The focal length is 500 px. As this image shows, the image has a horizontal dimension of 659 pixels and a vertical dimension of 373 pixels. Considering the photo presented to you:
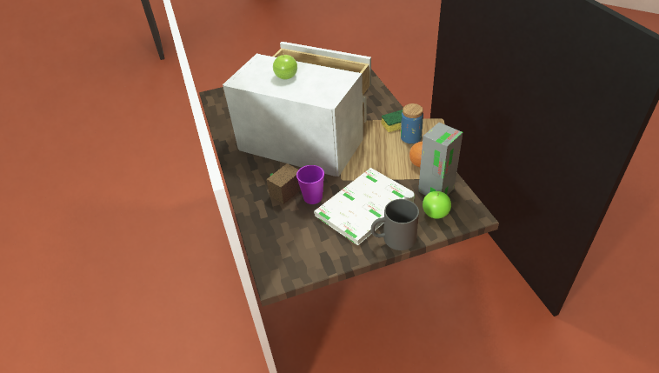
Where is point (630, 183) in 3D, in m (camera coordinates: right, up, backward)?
(1.403, 0.016, -2.313)

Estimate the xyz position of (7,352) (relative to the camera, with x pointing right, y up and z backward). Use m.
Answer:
(-1.207, -0.622, -1.872)

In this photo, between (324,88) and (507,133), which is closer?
(324,88)

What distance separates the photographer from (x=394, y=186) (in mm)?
1417

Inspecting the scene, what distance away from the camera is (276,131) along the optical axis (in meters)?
1.477

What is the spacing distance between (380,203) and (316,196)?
0.590 feet

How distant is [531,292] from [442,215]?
84.6 cm

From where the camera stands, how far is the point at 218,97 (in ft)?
6.060

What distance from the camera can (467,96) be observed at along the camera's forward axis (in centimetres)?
200.0

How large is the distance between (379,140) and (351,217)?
36.8 centimetres

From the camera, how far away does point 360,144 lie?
1595 mm

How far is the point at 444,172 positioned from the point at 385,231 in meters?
0.226

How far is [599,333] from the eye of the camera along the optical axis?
5.837 feet

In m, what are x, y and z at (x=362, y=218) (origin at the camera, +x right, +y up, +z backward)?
(0.087, -0.086, -1.334)

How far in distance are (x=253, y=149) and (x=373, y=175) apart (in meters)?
0.397

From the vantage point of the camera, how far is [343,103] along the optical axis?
137.6 centimetres

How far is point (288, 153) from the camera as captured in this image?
1518 mm

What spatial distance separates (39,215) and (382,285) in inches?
65.94

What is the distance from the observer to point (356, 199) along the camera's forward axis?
138.8 cm
